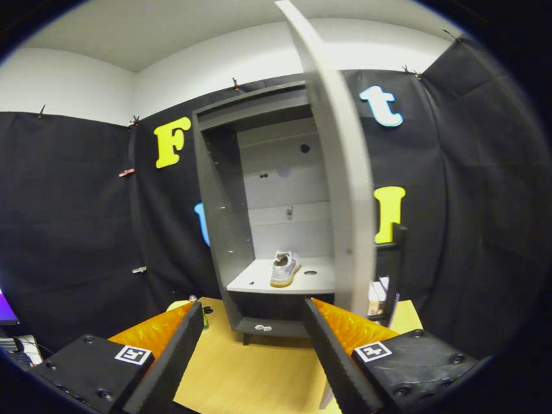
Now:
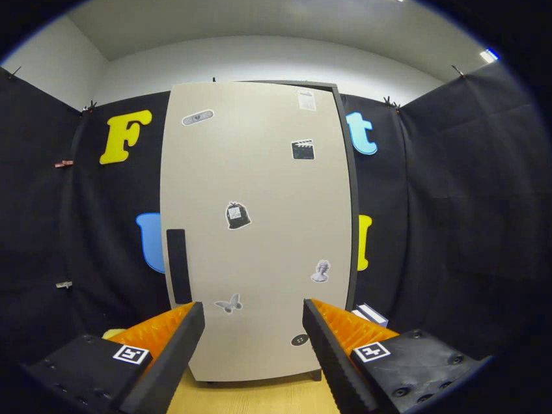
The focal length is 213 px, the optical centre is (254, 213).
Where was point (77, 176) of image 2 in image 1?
[140, 180]
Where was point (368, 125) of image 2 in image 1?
[389, 97]
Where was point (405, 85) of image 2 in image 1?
[422, 50]
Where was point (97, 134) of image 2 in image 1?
[148, 143]
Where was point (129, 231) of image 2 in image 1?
[190, 220]
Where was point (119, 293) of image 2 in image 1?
[187, 271]
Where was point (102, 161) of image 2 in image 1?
[158, 165]
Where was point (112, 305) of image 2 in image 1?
[179, 284]
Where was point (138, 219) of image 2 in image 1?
[196, 209]
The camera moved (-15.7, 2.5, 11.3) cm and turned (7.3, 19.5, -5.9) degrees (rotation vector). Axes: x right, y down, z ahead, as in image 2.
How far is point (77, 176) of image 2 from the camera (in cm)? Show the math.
Same point in image 1: (140, 180)
Lens distortion: too large to triangulate
Depth by eye ≈ 80.1 cm
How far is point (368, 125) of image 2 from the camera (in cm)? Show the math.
Same point in image 1: (389, 97)
Lens distortion: too large to triangulate
Depth by eye ≈ 92.5 cm
